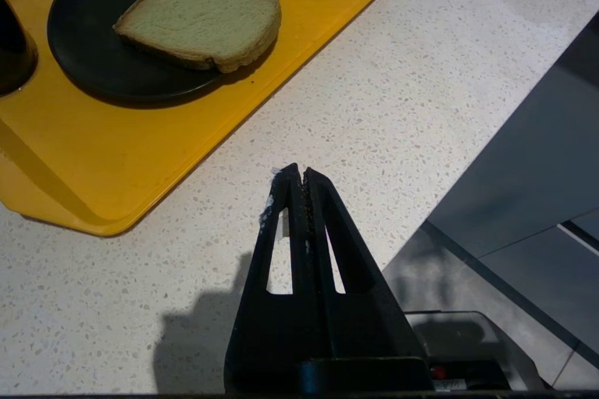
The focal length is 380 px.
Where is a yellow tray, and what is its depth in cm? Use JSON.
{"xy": [126, 154], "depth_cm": 32.3}
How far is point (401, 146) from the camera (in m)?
0.326
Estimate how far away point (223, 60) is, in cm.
31.6
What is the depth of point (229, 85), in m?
0.348
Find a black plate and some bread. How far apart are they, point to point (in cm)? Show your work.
Black plate: at (86, 68), depth ≈ 33.9 cm
Bread: at (199, 22), depth ≈ 34.5 cm
Difference in the image plane ≈ 11.0 cm
Depth difference = 34.5 - 33.9 = 0.6 cm
Total distance = √(difference in the image plane² + depth difference²) = √(11.0² + 0.6²) = 11.0 cm
